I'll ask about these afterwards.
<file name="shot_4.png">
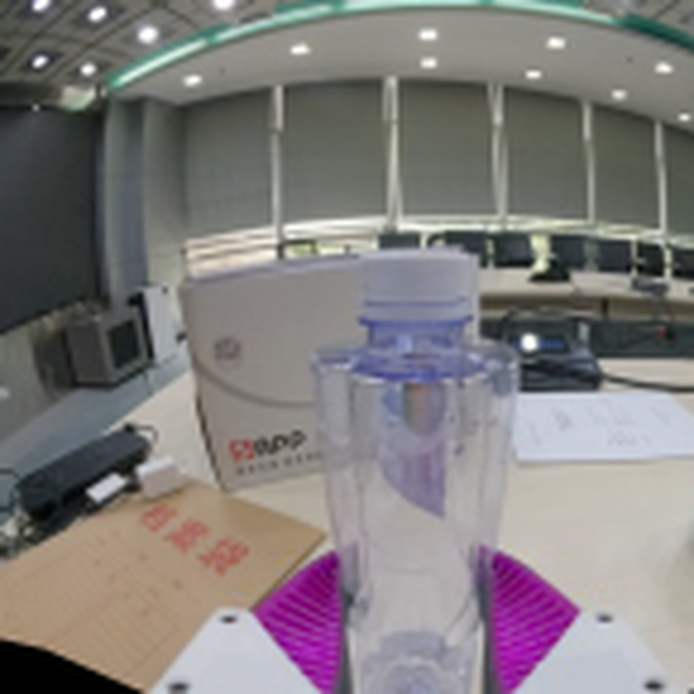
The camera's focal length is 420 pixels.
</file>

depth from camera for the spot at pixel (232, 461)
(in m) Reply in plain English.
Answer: Seen from the camera, the spot at pixel (232, 461) lies at a depth of 0.41 metres.
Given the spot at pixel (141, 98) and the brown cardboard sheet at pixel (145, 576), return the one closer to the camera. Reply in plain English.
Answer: Between the spot at pixel (141, 98) and the brown cardboard sheet at pixel (145, 576), the one closer to the camera is the brown cardboard sheet at pixel (145, 576).
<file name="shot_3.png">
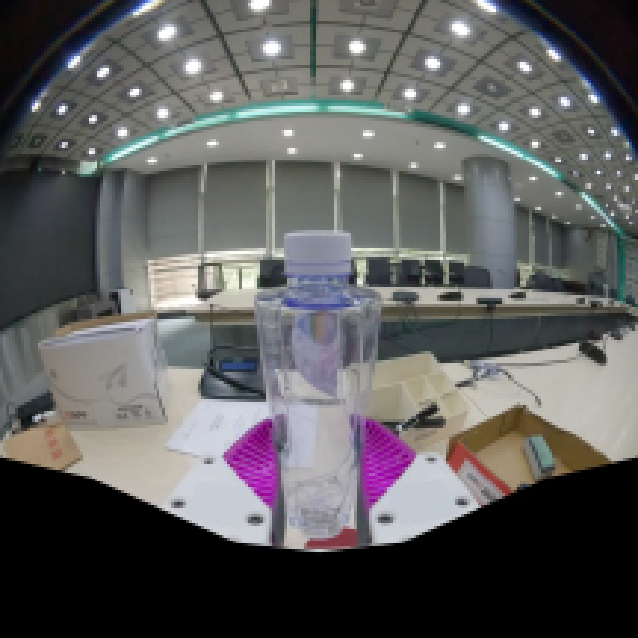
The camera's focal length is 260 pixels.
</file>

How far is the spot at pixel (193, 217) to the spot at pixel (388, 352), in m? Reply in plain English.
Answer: Measured in 3D, the distance from the spot at pixel (193, 217) to the spot at pixel (388, 352) is 4.49 metres.
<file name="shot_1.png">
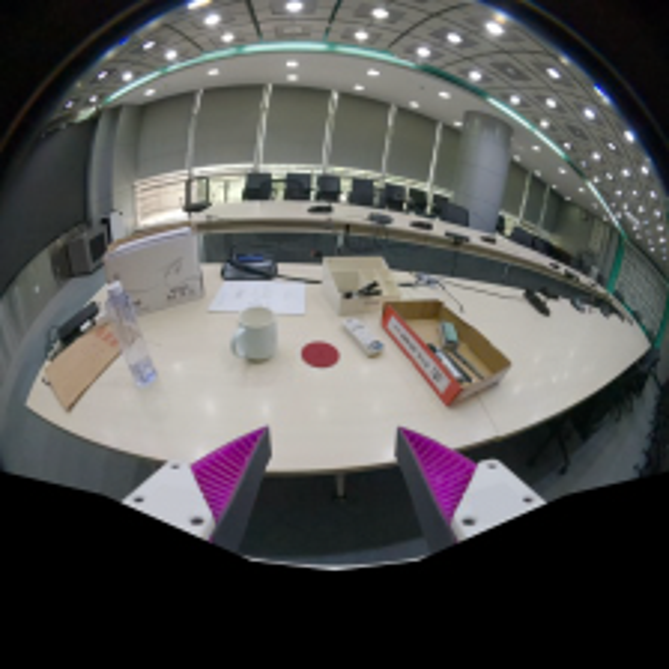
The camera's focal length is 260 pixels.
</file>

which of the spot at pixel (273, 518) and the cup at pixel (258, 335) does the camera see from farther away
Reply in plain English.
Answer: Between the spot at pixel (273, 518) and the cup at pixel (258, 335), the greater distance from the camera belongs to the spot at pixel (273, 518).
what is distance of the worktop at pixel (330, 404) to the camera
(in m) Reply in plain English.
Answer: The worktop at pixel (330, 404) appears at a camera distance of 0.50 metres.
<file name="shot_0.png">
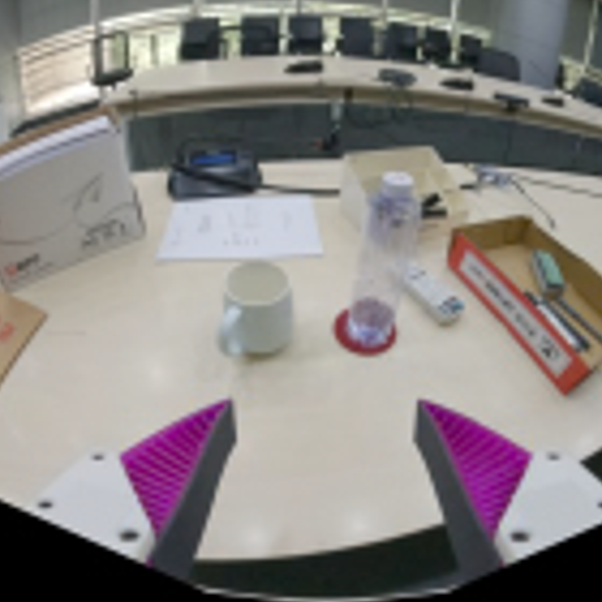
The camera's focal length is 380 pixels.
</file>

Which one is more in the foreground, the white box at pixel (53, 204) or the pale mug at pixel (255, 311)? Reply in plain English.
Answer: The nearer to the camera, of the white box at pixel (53, 204) and the pale mug at pixel (255, 311), is the pale mug.
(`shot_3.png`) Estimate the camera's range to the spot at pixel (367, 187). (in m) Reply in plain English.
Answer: The camera sees the spot at pixel (367, 187) at a depth of 5.00 metres.
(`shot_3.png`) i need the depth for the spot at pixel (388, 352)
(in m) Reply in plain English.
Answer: The estimated depth of the spot at pixel (388, 352) from the camera is 2.25 metres.
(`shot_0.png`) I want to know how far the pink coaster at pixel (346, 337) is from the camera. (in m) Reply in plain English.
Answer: From the lens, the pink coaster at pixel (346, 337) is about 0.52 metres away.
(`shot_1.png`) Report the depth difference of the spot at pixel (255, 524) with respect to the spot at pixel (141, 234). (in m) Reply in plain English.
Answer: The front-to-back separation from the spot at pixel (141, 234) back to the spot at pixel (255, 524) is 0.15 metres.
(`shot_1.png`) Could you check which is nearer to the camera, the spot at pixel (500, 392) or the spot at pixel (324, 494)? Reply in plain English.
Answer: Measured from the camera, the closer of the spot at pixel (500, 392) and the spot at pixel (324, 494) is the spot at pixel (500, 392).
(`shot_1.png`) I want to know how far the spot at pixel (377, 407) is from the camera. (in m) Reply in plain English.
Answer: The estimated depth of the spot at pixel (377, 407) from the camera is 0.51 metres.
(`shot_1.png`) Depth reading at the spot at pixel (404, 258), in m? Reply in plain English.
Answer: The camera sees the spot at pixel (404, 258) at a depth of 2.67 metres.
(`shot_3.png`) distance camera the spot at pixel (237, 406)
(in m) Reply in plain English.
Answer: The spot at pixel (237, 406) is at a depth of 0.56 metres.
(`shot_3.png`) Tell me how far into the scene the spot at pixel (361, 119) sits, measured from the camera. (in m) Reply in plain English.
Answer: The spot at pixel (361, 119) lies at roughly 2.76 metres from the camera.
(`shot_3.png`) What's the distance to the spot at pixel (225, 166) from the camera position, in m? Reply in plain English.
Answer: The spot at pixel (225, 166) sits 4.32 metres from the camera.
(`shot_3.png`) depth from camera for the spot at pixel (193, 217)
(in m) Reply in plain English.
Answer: The estimated depth of the spot at pixel (193, 217) from the camera is 4.44 metres.
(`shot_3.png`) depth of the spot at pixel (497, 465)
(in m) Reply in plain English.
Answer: The depth of the spot at pixel (497, 465) is 0.32 metres.
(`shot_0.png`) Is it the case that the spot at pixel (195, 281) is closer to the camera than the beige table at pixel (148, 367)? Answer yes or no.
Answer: No
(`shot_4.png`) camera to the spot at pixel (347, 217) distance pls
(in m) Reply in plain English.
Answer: The z-distance from the camera to the spot at pixel (347, 217) is 5.00 metres.
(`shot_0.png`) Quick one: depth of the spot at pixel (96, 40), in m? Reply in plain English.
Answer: The distance from the camera to the spot at pixel (96, 40) is 3.28 metres.
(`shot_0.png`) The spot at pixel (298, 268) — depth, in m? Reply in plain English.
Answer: The photo places the spot at pixel (298, 268) at a depth of 0.62 metres.
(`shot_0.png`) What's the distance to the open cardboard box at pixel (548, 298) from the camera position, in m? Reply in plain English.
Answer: Seen from the camera, the open cardboard box at pixel (548, 298) lies at a depth of 0.57 metres.
